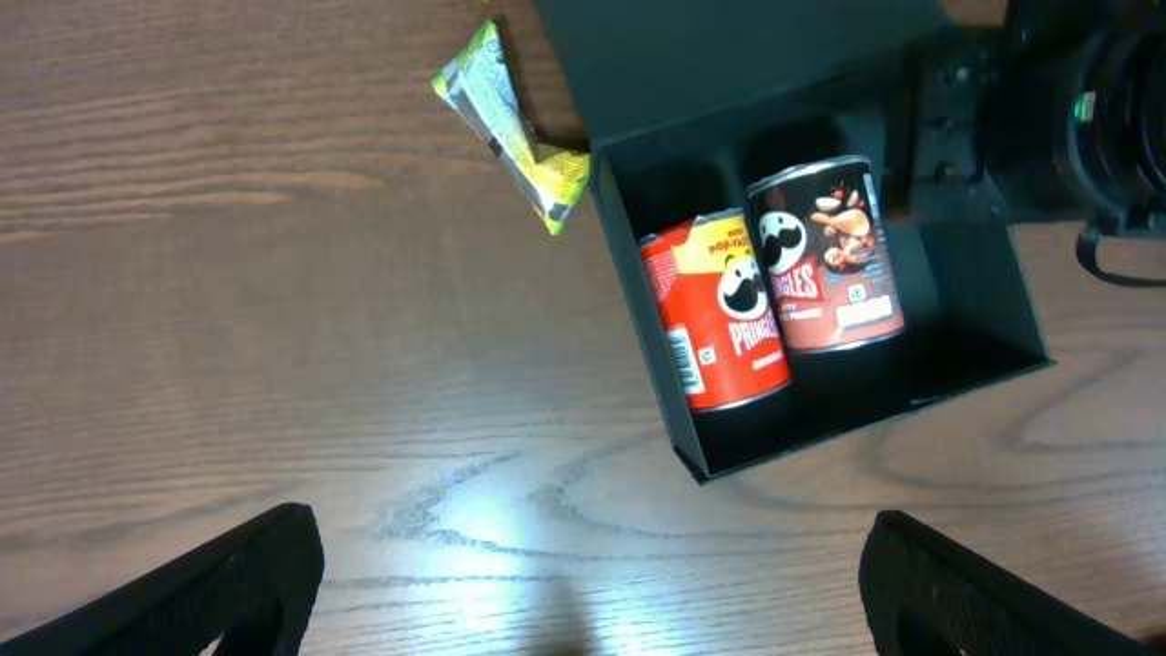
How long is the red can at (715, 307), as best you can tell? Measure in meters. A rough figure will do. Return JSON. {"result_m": 0.10}
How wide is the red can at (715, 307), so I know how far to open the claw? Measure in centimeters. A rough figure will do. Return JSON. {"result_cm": 6}
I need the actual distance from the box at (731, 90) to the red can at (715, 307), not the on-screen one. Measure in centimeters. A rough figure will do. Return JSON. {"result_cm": 11}
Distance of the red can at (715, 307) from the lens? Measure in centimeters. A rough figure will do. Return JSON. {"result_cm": 31}
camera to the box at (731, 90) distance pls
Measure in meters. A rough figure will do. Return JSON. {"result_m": 0.31}
